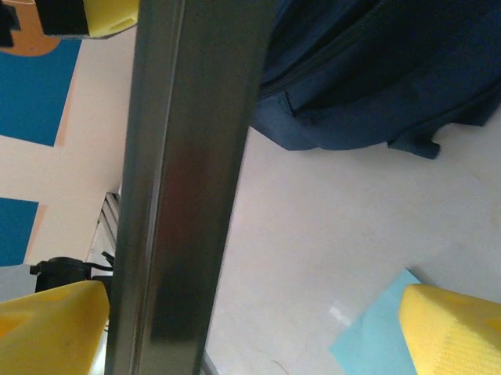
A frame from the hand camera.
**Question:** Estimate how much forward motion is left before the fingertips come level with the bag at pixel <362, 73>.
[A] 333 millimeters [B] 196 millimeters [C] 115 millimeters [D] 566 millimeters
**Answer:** [C]

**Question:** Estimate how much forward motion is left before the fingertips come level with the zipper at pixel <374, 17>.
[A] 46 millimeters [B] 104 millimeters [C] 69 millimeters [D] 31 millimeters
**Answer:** [B]

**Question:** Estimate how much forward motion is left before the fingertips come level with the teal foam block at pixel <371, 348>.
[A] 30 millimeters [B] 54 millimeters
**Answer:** [B]

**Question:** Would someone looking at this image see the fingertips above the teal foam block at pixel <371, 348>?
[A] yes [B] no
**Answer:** [A]

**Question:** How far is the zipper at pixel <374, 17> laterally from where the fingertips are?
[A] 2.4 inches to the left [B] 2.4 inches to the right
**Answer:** [B]

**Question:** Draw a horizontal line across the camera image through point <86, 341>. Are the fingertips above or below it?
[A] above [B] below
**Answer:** [A]

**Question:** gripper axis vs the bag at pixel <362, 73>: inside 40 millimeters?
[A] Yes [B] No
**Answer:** [B]

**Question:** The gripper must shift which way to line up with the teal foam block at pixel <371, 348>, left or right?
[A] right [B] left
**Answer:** [A]

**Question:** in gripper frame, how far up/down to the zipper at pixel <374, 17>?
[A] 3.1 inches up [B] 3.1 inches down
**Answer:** [A]

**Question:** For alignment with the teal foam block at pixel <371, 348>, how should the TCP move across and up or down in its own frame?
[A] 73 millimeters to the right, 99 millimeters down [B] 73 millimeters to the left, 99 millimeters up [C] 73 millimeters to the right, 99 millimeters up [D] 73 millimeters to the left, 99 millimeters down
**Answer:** [A]

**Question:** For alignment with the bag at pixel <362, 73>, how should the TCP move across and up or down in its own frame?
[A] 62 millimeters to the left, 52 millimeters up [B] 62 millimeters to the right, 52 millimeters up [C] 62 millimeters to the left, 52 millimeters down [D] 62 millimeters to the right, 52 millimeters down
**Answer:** [B]

